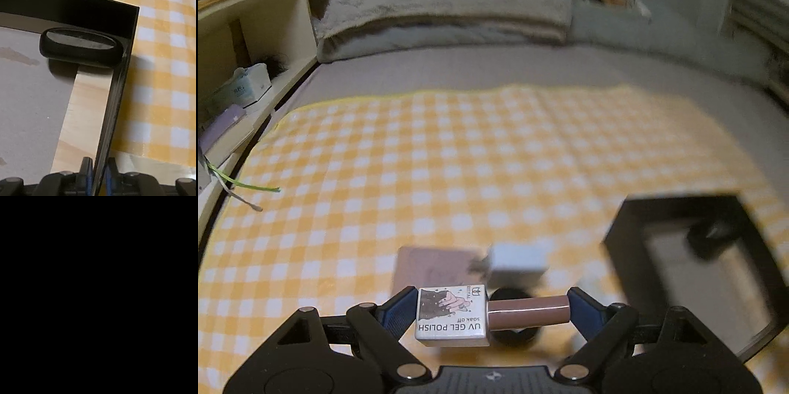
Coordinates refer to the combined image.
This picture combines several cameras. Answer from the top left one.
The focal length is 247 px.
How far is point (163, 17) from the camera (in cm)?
29.8
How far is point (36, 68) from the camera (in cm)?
23.8
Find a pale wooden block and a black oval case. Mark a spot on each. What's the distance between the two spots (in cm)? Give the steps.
Pale wooden block: pixel (85, 117), depth: about 21.5 cm
Black oval case: pixel (82, 47), depth: about 21.7 cm
Offset across the image: about 6.2 cm
Depth offset = 21.7 - 21.5 = 0.2 cm
Straight-line distance = sqrt(offset across the image^2 + depth offset^2) = sqrt(6.2^2 + 0.2^2) = 6.2 cm
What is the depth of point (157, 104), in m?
0.245
